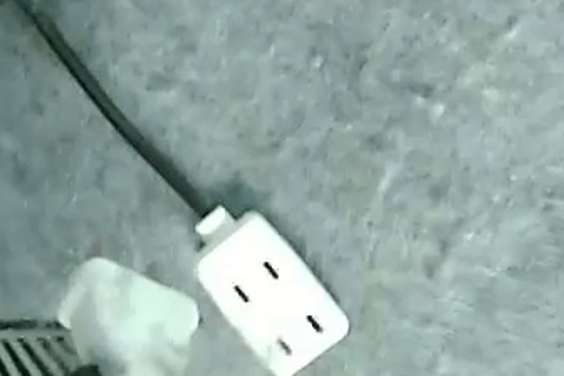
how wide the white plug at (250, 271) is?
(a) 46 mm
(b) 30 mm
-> b
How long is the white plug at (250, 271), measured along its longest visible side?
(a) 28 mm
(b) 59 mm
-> b
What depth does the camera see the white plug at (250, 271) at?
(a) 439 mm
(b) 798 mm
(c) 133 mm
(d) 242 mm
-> d
